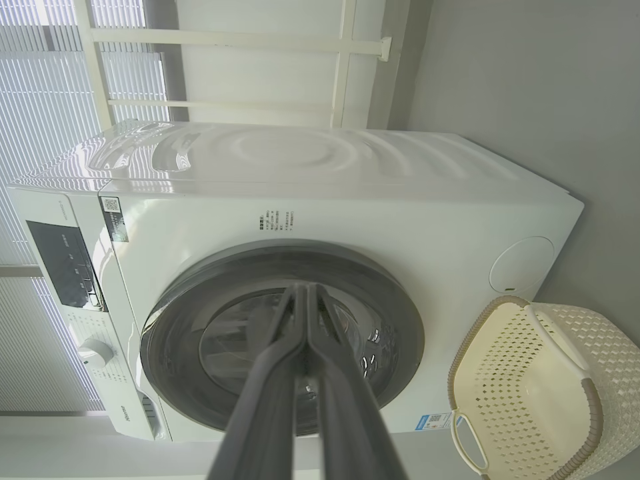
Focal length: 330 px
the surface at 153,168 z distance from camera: 459 millimeters
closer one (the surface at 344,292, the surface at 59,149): The surface at 344,292
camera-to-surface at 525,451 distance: 530 millimeters
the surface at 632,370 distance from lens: 378 millimeters
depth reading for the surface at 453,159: 615 millimeters
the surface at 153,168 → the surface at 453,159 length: 515 millimeters
